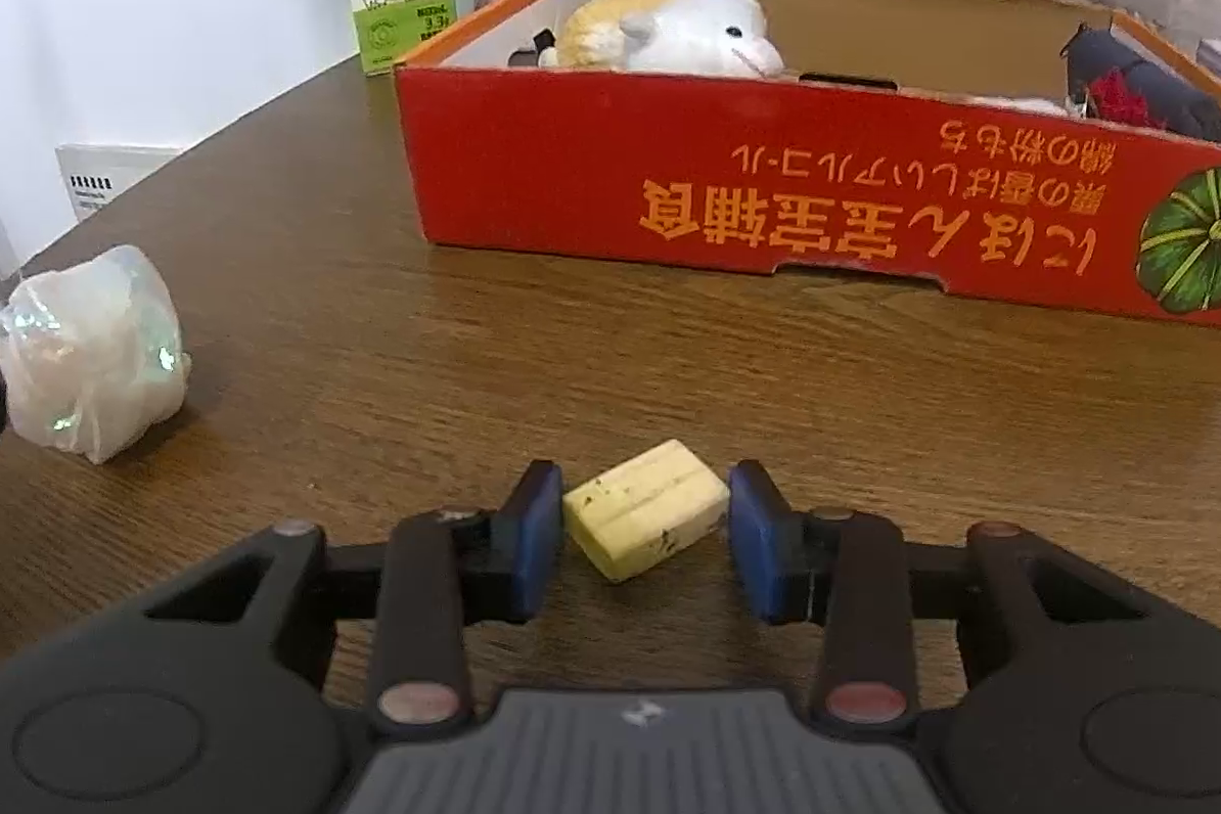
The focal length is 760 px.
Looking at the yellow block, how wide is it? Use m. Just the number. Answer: 0.022
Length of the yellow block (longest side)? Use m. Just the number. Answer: 0.033
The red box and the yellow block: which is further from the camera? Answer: red box
